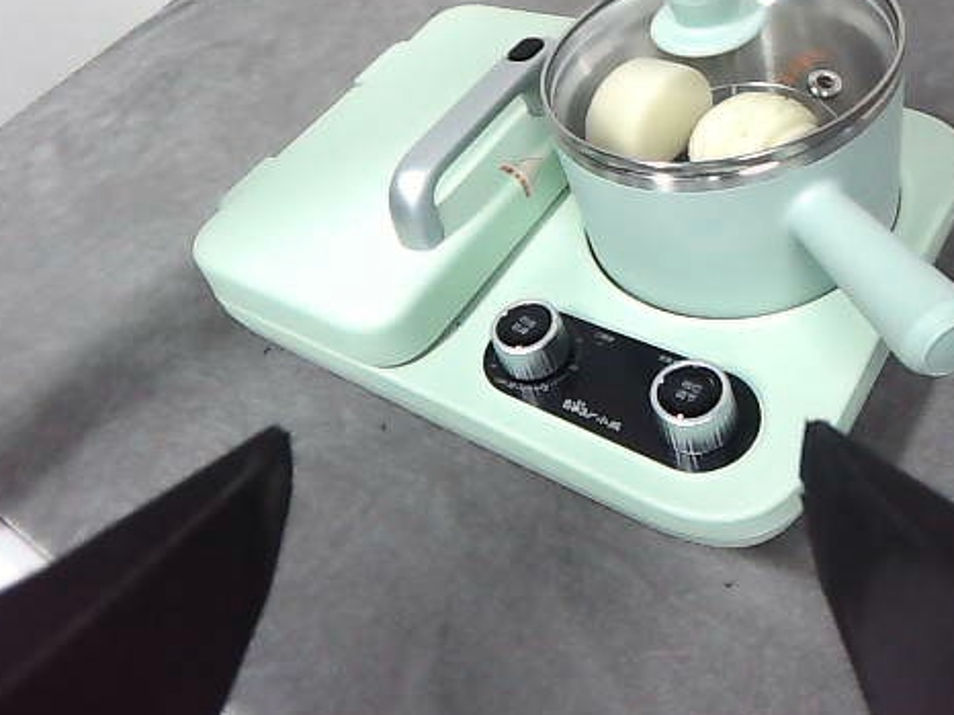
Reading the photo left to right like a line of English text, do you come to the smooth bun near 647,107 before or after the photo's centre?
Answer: After.
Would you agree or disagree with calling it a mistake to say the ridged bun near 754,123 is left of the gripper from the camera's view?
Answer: Agree.
